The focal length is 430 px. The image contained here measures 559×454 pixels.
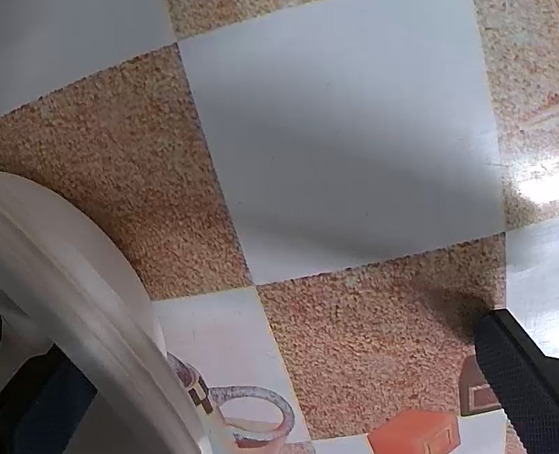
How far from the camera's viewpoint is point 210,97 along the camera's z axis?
0.343 ft

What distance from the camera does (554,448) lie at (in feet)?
0.215

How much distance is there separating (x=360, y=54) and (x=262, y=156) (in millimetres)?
36

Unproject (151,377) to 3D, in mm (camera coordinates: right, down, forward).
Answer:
(-24, 29, 76)

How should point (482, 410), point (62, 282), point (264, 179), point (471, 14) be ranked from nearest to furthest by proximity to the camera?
point (62, 282)
point (471, 14)
point (264, 179)
point (482, 410)

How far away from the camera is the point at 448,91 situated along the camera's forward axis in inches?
3.84

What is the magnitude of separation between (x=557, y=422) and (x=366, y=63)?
92 millimetres

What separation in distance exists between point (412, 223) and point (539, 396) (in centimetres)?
5.7

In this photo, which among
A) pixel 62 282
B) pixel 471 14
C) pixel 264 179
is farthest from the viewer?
pixel 264 179

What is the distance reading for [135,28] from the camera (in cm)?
9.9

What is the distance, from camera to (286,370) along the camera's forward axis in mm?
139

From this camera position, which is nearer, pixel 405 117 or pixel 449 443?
pixel 405 117

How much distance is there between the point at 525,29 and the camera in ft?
0.287

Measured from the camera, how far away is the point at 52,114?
11.1 centimetres

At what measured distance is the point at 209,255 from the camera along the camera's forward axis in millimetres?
124

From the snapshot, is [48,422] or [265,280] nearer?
[48,422]

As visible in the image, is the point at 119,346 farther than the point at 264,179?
No

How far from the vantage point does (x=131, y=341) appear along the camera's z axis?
0.075 meters

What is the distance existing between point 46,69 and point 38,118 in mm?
15

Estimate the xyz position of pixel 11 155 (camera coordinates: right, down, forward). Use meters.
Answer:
(-0.086, -0.021, 0.118)

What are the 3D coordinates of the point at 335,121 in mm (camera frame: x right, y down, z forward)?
(14, -26, 104)

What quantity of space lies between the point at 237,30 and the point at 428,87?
49 millimetres
